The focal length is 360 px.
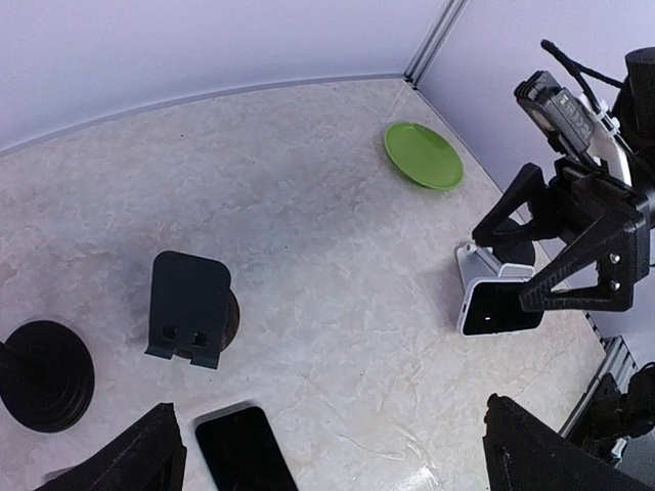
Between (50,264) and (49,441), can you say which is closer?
(49,441)

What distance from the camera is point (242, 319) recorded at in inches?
14.34

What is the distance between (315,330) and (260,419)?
0.375 ft

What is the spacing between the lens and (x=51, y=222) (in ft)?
1.120

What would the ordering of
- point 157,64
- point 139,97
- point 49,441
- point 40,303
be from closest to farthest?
point 49,441
point 40,303
point 157,64
point 139,97

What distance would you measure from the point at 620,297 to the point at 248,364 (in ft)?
1.057

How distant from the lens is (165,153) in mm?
439

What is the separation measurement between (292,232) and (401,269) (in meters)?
0.148

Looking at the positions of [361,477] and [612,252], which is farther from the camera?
[361,477]

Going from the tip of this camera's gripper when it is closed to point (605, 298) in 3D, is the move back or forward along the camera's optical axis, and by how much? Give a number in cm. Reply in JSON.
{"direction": "forward", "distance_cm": 7.7}

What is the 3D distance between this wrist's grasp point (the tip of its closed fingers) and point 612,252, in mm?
176

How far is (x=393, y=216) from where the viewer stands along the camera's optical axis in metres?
0.503

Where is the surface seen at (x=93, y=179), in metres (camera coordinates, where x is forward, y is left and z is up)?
(0.387, 0.298, 0.085)

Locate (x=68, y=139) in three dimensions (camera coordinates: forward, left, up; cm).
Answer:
(40.1, 36.5, 14.9)

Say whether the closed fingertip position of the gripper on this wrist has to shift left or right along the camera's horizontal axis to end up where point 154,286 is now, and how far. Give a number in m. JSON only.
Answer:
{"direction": "left", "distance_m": 0.149}

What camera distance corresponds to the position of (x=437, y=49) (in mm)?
708

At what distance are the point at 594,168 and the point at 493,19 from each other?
57.4 cm

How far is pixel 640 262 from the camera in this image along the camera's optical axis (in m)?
0.158

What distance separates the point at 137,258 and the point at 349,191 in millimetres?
291

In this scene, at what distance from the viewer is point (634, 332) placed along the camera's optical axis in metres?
0.523

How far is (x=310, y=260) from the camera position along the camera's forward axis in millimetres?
426

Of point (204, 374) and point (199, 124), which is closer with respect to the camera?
point (204, 374)

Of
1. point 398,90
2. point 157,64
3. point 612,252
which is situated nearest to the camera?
point 612,252

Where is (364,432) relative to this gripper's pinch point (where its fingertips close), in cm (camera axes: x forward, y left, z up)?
(24.5, -3.6, -14.2)

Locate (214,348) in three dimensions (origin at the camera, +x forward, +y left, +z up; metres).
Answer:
(0.304, 0.102, -0.091)

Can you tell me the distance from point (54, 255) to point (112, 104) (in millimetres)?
261

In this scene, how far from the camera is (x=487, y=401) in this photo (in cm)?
39.7
